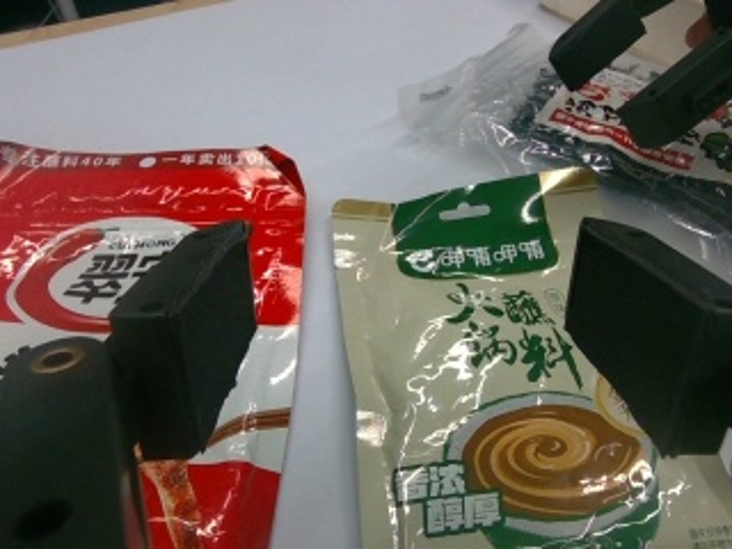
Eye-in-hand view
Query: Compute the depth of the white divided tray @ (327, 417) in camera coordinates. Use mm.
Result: This photo doesn't show any white divided tray.
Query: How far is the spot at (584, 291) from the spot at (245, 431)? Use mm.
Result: It comes to 119 millimeters.
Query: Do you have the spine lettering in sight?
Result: No
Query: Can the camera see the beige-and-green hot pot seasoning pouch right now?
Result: Yes
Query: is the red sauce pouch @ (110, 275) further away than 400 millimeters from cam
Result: No
